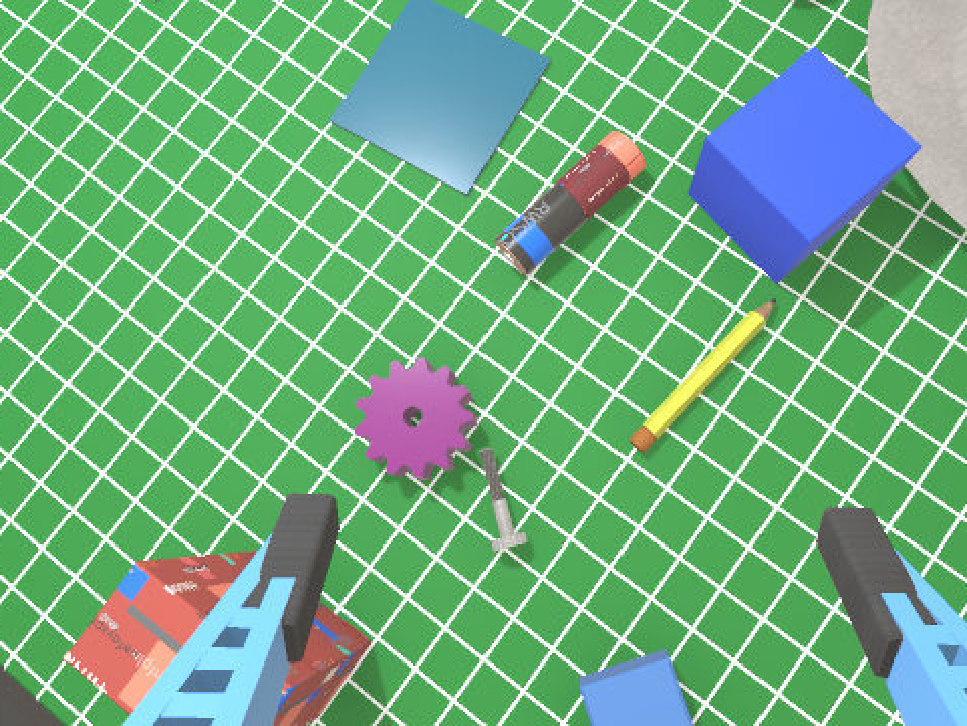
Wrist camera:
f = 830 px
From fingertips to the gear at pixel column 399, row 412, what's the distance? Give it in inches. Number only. 8.4
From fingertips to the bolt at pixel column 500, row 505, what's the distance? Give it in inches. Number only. 8.1
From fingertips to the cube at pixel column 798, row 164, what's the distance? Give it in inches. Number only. 8.6
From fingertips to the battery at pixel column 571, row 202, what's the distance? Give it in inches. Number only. 9.1
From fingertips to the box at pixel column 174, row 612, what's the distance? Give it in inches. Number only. 6.7
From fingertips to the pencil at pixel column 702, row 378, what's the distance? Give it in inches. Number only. 8.6
